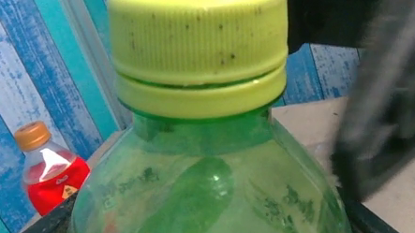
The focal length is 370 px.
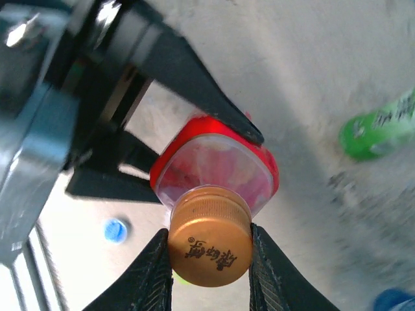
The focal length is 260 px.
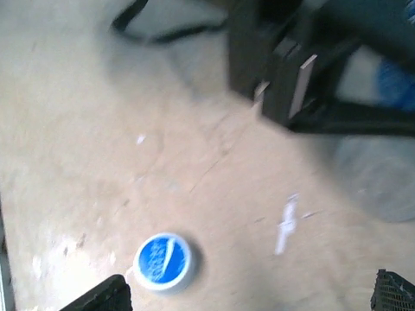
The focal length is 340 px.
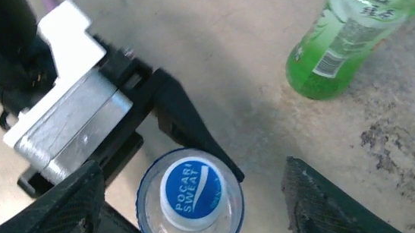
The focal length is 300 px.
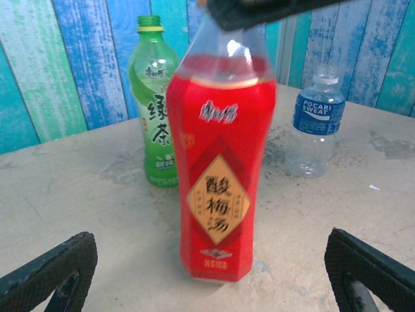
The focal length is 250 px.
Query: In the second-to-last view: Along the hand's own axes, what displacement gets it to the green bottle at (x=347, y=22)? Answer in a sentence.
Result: Relative to the jaws and in their own frame, the green bottle at (x=347, y=22) is 11.9 cm right, 0.3 cm up and 15.2 cm forward.
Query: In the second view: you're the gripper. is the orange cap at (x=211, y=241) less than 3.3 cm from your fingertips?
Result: Yes.
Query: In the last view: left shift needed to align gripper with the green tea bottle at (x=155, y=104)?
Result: Yes.
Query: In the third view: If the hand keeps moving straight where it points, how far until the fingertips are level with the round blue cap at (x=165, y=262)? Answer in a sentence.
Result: Measured along the approach axis, the fingertips are short of the round blue cap at (x=165, y=262) by 6.3 cm.
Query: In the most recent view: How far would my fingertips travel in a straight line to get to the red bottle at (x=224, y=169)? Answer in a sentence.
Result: From the end effector fingertips to the red bottle at (x=224, y=169) it is 5.3 cm.
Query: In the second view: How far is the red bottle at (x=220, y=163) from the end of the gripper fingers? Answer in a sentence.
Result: The gap between the jaw tips and the red bottle at (x=220, y=163) is about 3.6 cm.
